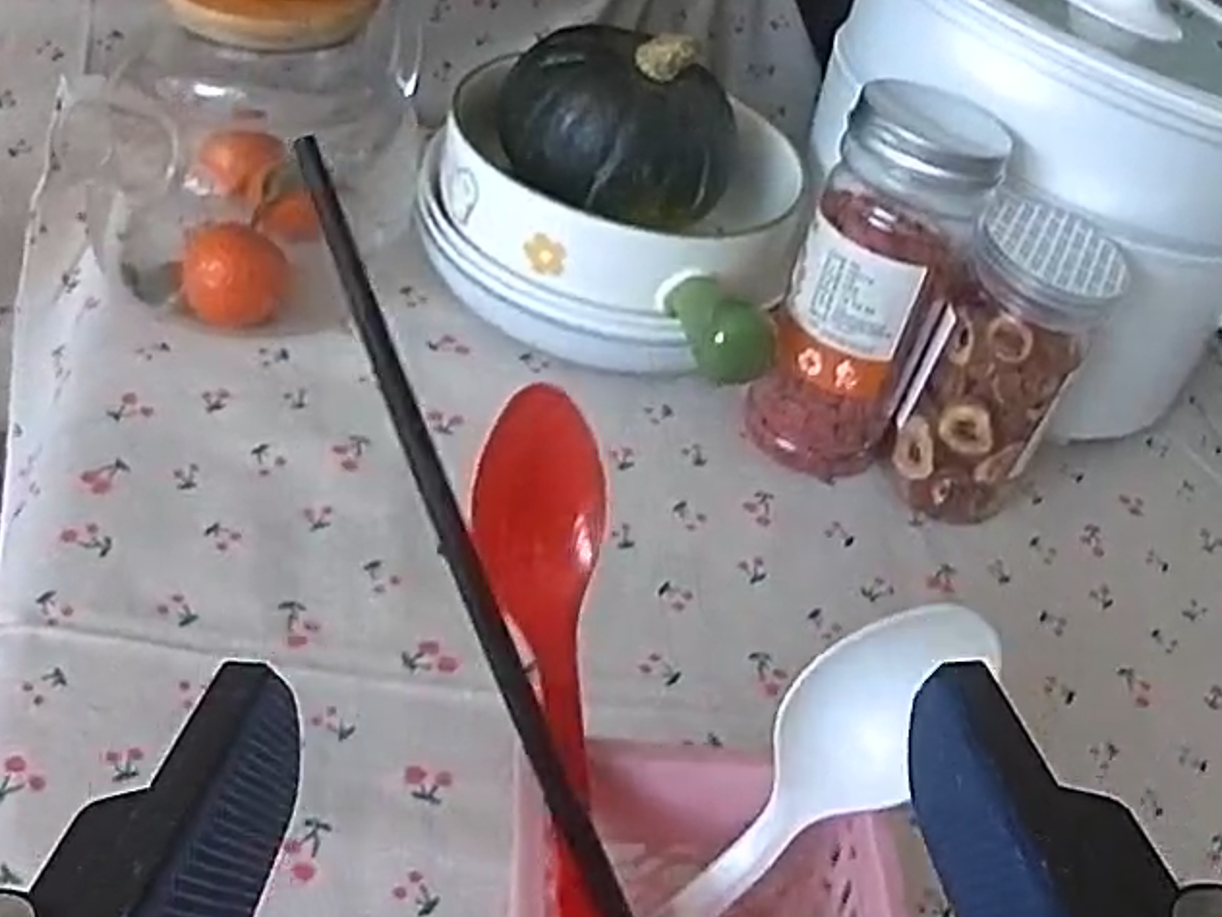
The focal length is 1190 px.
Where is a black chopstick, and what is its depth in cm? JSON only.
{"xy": [619, 912], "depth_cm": 22.0}
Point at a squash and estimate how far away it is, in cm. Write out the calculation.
Position in the image: (619, 124)
Endpoints: (498, 109), (737, 141)
Span in the image = sqrt((737 - 498)^2 + (141 - 109)^2) = 241 px
True span ≈ 9.8 cm
Distance from the camera = focal length * true span / span in the image = 1190 * 9.8 / 241 = 48.4 cm
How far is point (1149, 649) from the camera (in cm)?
42.8
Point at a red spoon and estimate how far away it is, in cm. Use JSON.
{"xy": [544, 465], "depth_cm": 21.8}
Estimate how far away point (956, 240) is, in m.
0.405
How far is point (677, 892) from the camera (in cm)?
24.4
